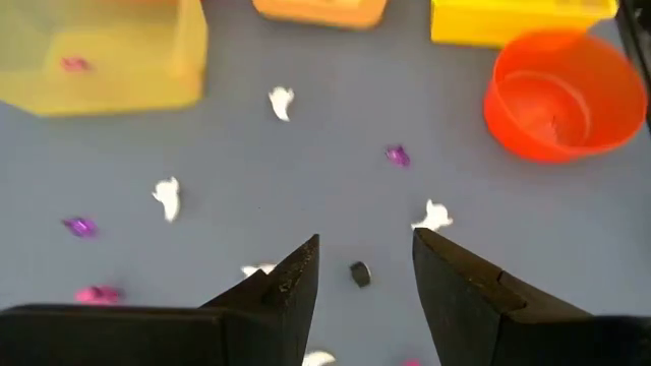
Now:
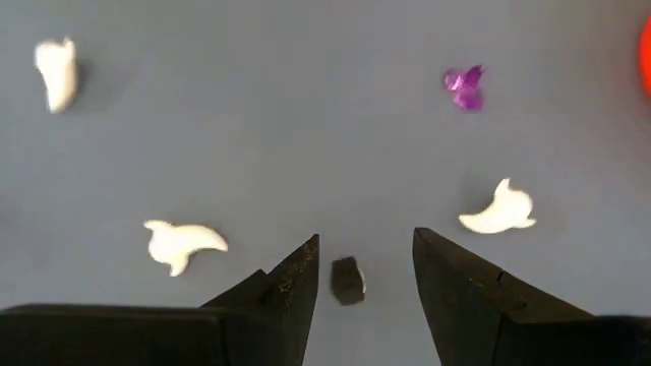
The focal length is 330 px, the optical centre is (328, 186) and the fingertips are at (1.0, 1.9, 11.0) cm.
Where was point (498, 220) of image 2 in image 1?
[433, 222]
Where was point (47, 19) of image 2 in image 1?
[159, 168]
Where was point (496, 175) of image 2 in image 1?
[426, 198]
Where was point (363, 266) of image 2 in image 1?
[368, 266]
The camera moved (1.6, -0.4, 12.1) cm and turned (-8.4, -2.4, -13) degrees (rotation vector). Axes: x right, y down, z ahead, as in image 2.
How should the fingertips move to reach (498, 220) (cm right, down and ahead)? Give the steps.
Same point in image 1: (433, 222)
Lens distortion: small
Corrected for the turn = (433, 222) rotated by (8.4, 2.4, 13) degrees = (442, 198)
Shift in x = 442 - 498 = -56 px
Pixels from centre = 442 - 328 = 114 px
Depth = (focal length * move right - pixels from centre * move ahead) / shift = (330 * 1.6 - 114 * 12.1) / (-56) = (528 - 1379.4) / (-56) = -851.4 / (-56) = 15.2 cm
Right of the camera = (x - centre x) * depth / focal length = (498 - 328) * 15.2 / 330 = 7.8 cm
Down from the camera = (y - centre y) * depth / focal length = (220 - 186) * 15.2 / 330 = 1.6 cm
From the fingertips = (right, down, depth) - fingertips = (7.8, 1.6, 15.2) - (1.0, 1.9, 11.0) = (6.8, -0.3, 4.2) cm
Between the fingers? no
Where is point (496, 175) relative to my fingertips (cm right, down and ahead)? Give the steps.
Same point in image 1: (426, 198)
Lens distortion: small
Corrected for the turn = (426, 198) rotated by (8.4, 2.4, 13) degrees = (441, 173)
Shift in x = 441 - 496 = -55 px
Pixels from centre = 441 - 328 = 113 px
Depth = (focal length * move right - pixels from centre * move ahead) / shift = (330 * 1.6 - 113 * 12.1) / (-55) = (528 - 1367.3) / (-55) = -839.3 / (-55) = 15.3 cm
Right of the camera = (x - centre x) * depth / focal length = (496 - 328) * 15.3 / 330 = 7.8 cm
Down from the camera = (y - centre y) * depth / focal length = (175 - 186) * 15.3 / 330 = -0.5 cm
From the fingertips = (right, down, depth) - fingertips = (7.8, -0.5, 15.3) - (1.0, 1.9, 11.0) = (6.8, -2.4, 4.3) cm
Between the fingers? no
